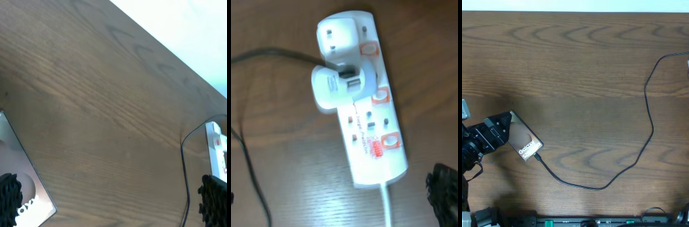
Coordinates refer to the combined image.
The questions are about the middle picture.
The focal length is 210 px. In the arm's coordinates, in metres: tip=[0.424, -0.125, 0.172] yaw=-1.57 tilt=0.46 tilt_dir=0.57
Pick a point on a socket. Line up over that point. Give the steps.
Socket: pixel (369, 123)
Going straight down, the gripper lands at: (354, 136)
Error right in the image ≈ 0.017 m
Error up in the image ≈ 0.017 m
Image right, in the arm's axes = (cos(yaw), sin(yaw)) = (cos(-1.57), sin(-1.57)) = (0.001, -1.000)
Image up, in the arm's axes = (-sin(yaw), cos(yaw)) = (1.000, 0.001)
Move = error right * image right + error up * image up = 0.017 * (0.001, -1.000) + 0.017 * (1.000, 0.001) = (0.017, -0.017) m
Goal = tip + move = (0.424, -0.125) + (0.017, -0.017) = (0.441, -0.142) m
Distance to move = sqrt(0.017^2 + (-0.017)^2) = 0.024 m
Already lined up (within 0.02 m)? 0.024 >= 0.02, so no
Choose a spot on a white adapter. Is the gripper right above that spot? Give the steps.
White adapter: pixel (340, 89)
Going straight down, the gripper lands at: (354, 136)
Error right in the image ≈ -0.011 m
Error up in the image ≈ 0.054 m
Image right, in the arm's axes = (cos(yaw), sin(yaw)) = (cos(-1.57), sin(-1.57)) = (0.001, -1.000)
Image up, in the arm's axes = (-sin(yaw), cos(yaw)) = (1.000, 0.001)
Move = error right * image right + error up * image up = -0.011 * (0.001, -1.000) + 0.054 * (1.000, 0.001) = (0.054, 0.011) m
Goal = tip + move = (0.424, -0.125) + (0.054, 0.011) = (0.478, -0.114) m
Distance to move = sqrt(0.054^2 + 0.011^2) = 0.055 m
Lined up (within 0.02 m)? 0.055 >= 0.02, so no
